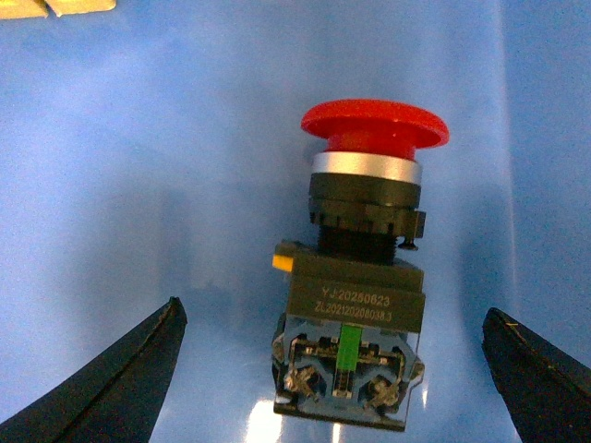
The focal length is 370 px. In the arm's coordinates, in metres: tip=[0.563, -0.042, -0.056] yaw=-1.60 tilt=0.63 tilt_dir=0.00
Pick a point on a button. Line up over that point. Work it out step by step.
Button: pixel (355, 278)
Spot straight below the gripper: (327, 304)
Error right in the picture ≈ 0.005 m
Error up in the picture ≈ 0.008 m
Picture right, in the arm's axes = (cos(yaw), sin(yaw)) = (cos(-1.60), sin(-1.60)) = (-0.029, -1.000)
Picture up, in the arm's axes = (-sin(yaw), cos(yaw)) = (1.000, -0.029)
Move = error right · picture right + error up · picture up = 0.005 · (-0.029, -1.000) + 0.008 · (1.000, -0.029) = (0.008, -0.005) m
New position = tip + move = (0.563, -0.042) + (0.008, -0.005) = (0.571, -0.047) m
Distance to move = √(0.008² + (-0.005)²) = 0.009 m
Lined up before moving (within 0.02 m)? 0.009 < 0.02, so yes
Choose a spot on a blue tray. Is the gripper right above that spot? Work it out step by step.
Blue tray: pixel (139, 185)
Spot straight below the gripper: (327, 304)
Error right in the picture ≈ -0.062 m
Error up in the picture ≈ 0.036 m
Picture right, in the arm's axes = (cos(yaw), sin(yaw)) = (cos(-1.60), sin(-1.60)) = (-0.029, -1.000)
Picture up, in the arm's axes = (-sin(yaw), cos(yaw)) = (1.000, -0.029)
Move = error right · picture right + error up · picture up = -0.062 · (-0.029, -1.000) + 0.036 · (1.000, -0.029) = (0.038, 0.061) m
New position = tip + move = (0.563, -0.042) + (0.038, 0.061) = (0.601, 0.019) m
Distance to move = √(0.038² + 0.061²) = 0.072 m
Lined up (within 0.02 m)? 0.072 ≥ 0.02, so no
